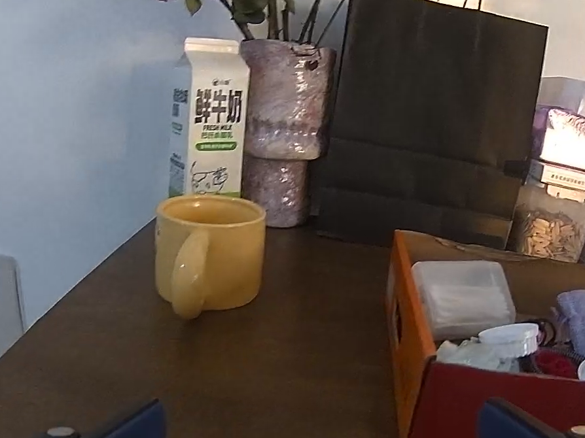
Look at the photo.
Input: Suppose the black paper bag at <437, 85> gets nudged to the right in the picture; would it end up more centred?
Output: no
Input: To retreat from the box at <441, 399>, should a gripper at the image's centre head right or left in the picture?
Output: left
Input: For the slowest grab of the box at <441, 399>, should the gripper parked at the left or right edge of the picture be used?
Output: left
